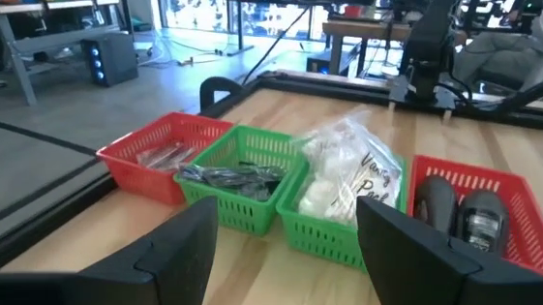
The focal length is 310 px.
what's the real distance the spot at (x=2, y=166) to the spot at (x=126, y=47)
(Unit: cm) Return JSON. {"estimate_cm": 206.3}
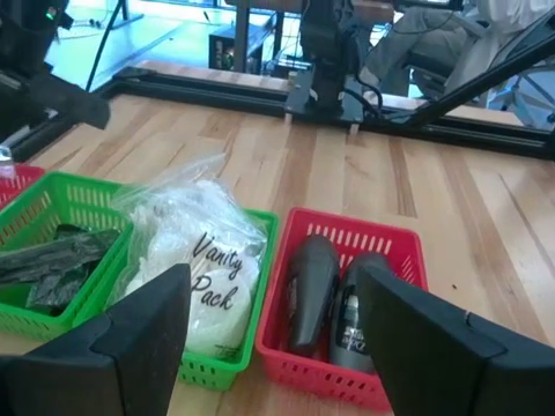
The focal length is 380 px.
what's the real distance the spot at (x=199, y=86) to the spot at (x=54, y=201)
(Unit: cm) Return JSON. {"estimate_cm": 39.5}
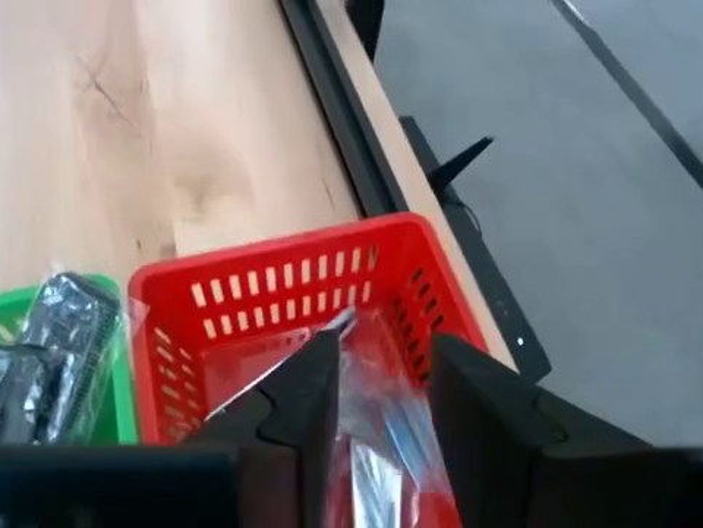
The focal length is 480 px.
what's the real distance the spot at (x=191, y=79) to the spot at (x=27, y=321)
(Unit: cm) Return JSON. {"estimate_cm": 19.2}
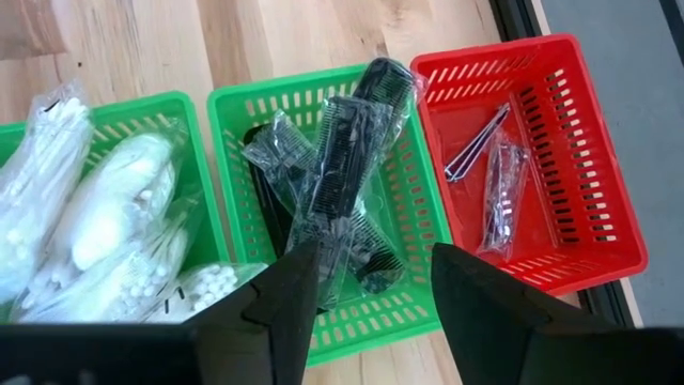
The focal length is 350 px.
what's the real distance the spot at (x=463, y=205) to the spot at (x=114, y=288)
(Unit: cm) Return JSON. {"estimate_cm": 21.3}
